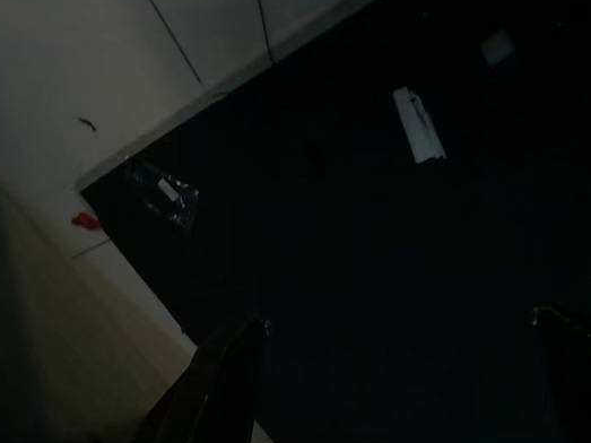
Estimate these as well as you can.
[request] Could you tell me whether the white scrap @ (417, 123) would fit into a gap 0.08 metres wide?
1: No
2: Yes
[reply] 2
[request] how long is the white scrap @ (417, 123) actually, not in the image
1: 0.024 metres
2: 0.094 metres
3: 0.012 metres
4: 0.047 metres
[reply] 2
